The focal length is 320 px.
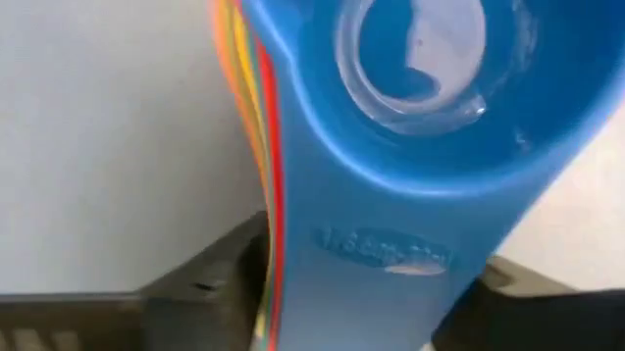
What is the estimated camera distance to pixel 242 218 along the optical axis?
12.3 centimetres

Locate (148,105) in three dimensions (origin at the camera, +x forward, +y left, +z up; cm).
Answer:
(12.3, 6.4, 2.7)

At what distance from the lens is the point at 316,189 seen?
6.6 centimetres

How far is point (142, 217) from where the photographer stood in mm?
120

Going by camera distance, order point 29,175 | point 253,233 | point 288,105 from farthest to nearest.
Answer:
1. point 29,175
2. point 253,233
3. point 288,105

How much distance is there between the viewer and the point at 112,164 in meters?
0.121

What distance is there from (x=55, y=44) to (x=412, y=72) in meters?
0.136

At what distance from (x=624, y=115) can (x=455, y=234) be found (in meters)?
0.134

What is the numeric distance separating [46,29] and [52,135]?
4.2 centimetres

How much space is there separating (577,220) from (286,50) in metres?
0.146

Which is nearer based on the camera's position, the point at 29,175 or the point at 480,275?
the point at 480,275

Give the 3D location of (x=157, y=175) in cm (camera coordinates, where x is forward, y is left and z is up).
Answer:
(12.2, 6.0, 0.0)

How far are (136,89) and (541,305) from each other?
0.139m

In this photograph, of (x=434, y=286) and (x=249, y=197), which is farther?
(x=249, y=197)

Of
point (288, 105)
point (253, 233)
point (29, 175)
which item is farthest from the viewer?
point (29, 175)

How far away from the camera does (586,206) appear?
0.444ft

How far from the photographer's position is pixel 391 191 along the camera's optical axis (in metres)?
0.066

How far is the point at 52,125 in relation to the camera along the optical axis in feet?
0.393

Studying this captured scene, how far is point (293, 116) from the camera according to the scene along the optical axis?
0.061 m

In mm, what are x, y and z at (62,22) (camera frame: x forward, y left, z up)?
(123, 98, 60)

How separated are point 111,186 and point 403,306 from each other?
111mm

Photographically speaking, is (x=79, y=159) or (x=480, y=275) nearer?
(x=480, y=275)

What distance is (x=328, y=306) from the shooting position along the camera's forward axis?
0.082 meters
